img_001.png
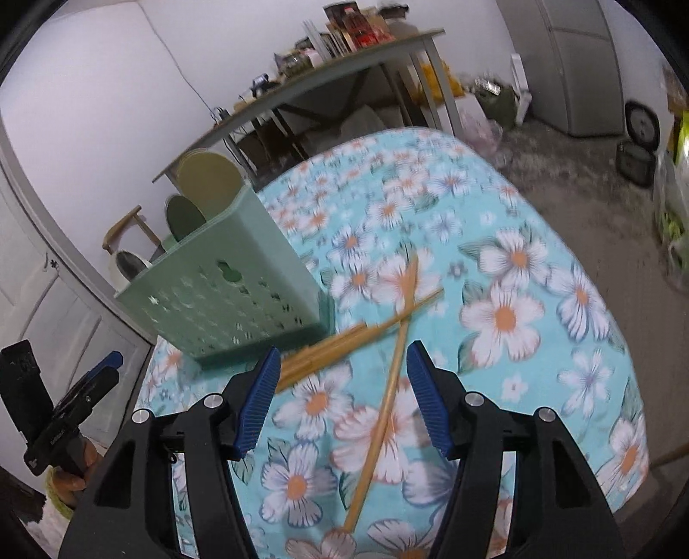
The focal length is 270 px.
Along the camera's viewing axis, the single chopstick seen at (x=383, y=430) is 159 mm out.
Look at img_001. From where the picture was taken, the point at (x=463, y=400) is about 72 mm away.
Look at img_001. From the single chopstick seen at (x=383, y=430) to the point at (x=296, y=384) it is 88 mm.
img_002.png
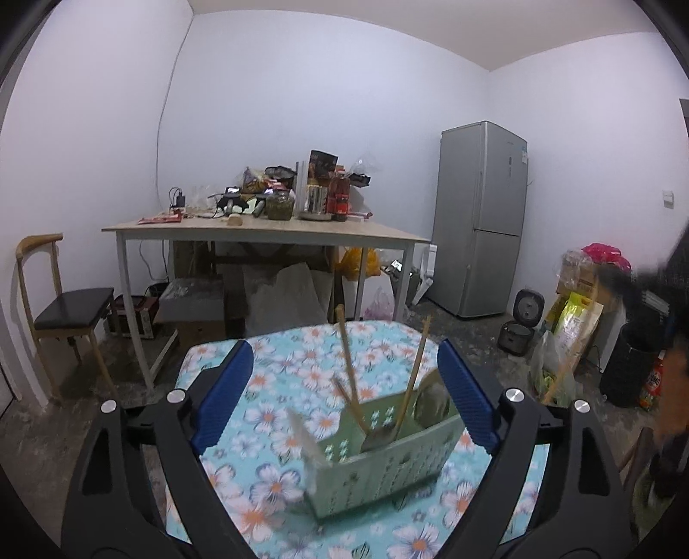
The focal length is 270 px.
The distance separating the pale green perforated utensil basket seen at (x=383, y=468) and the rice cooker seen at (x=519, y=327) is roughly 1857 mm.
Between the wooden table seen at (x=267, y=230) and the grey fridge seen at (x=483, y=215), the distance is 1672 mm.
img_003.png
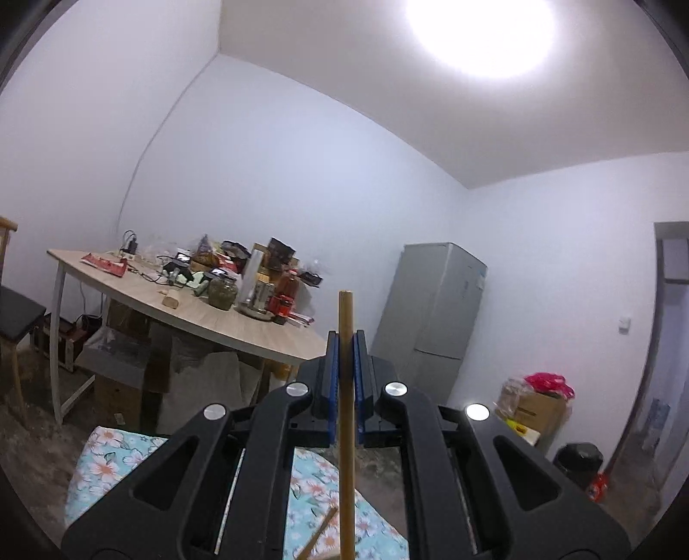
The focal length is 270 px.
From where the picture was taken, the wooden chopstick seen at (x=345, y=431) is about 101 mm away.
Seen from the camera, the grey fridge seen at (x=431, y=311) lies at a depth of 1964 mm.
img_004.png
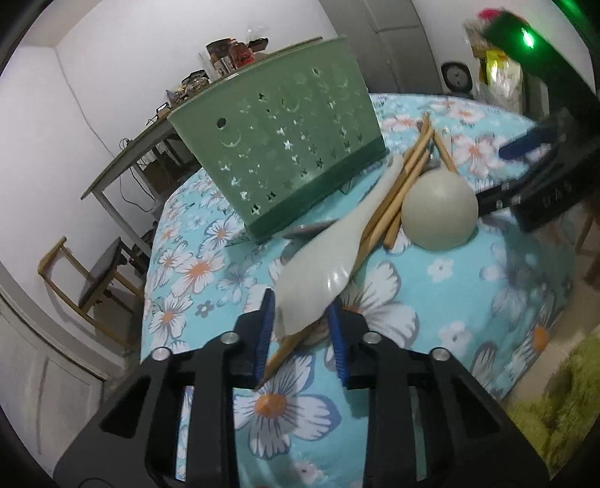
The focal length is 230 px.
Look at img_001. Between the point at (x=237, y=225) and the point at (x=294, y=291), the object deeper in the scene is the point at (x=294, y=291).
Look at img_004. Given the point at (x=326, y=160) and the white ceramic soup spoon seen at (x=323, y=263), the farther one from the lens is the point at (x=326, y=160).
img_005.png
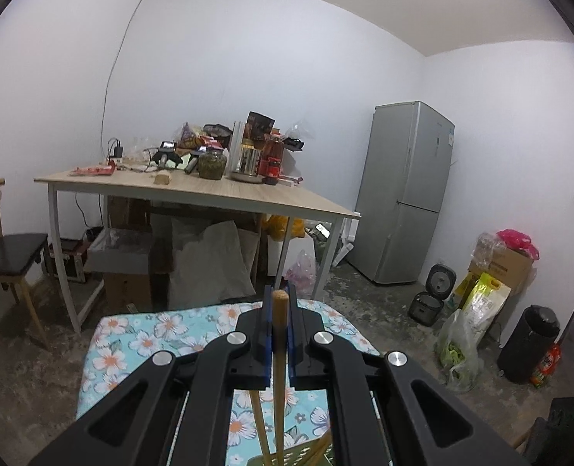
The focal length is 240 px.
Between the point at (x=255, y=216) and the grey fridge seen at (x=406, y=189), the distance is 1224 mm.
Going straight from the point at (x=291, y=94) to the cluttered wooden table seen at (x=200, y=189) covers 1620 mm.
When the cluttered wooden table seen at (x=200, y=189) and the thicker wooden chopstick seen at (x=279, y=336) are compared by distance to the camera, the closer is the thicker wooden chopstick.
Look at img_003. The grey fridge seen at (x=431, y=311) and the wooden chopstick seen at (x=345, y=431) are 1988 mm apart.
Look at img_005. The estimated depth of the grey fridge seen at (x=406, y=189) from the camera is 1740 mm.
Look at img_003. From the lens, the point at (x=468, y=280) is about 2120 mm away.
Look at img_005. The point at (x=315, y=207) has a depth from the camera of 817 mm.
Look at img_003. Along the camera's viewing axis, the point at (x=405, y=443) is 62 mm out.
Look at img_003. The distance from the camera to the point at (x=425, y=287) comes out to 2120 mm.
